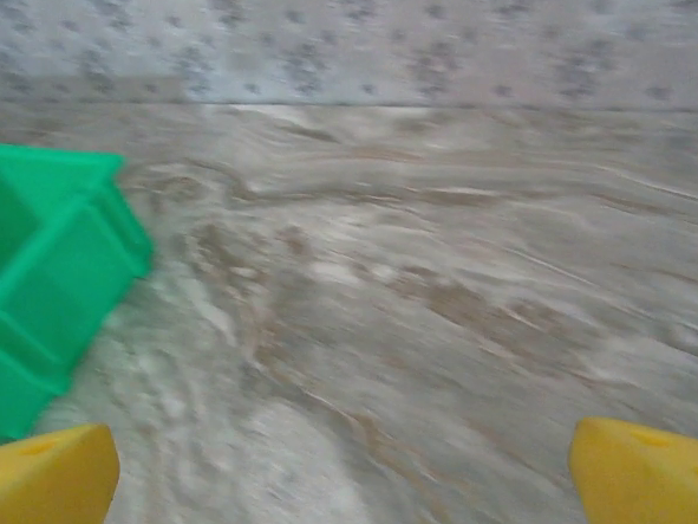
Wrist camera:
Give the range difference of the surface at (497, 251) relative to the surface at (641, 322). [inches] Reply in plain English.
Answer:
Something like 1.7 inches.
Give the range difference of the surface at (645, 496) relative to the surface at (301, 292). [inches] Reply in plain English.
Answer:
Something like -8.7 inches.
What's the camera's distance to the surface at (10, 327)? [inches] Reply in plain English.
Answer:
That's 8.8 inches.
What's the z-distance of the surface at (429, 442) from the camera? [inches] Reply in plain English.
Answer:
About 8.8 inches.
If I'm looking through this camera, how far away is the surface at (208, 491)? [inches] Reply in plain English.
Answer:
Approximately 8.7 inches.
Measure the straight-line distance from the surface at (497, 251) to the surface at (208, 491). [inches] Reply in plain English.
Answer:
8.5 inches
